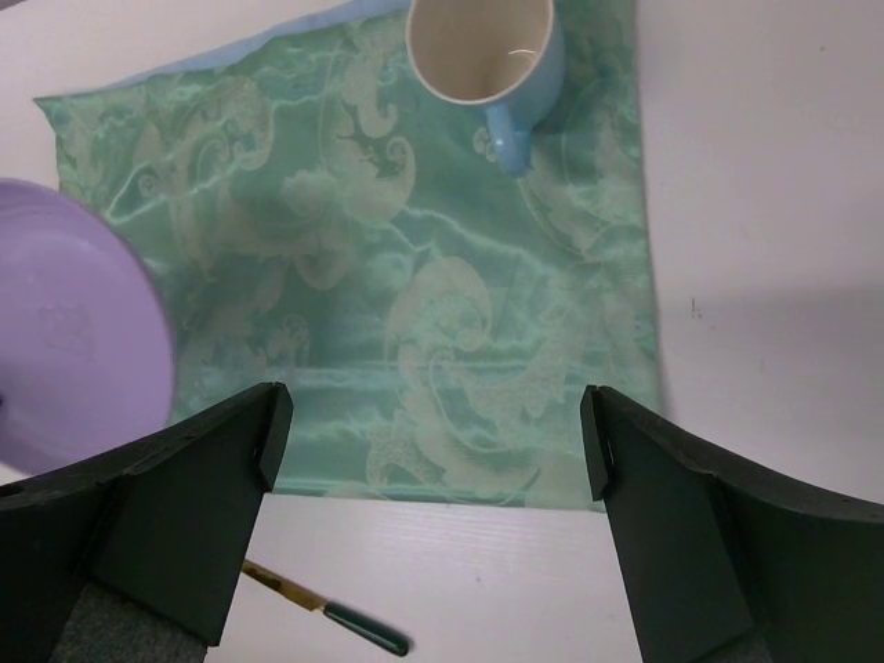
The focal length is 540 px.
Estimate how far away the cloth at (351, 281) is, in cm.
42.5
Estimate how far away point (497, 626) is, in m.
0.42
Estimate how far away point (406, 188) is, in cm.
41.0
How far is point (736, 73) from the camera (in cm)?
33.2
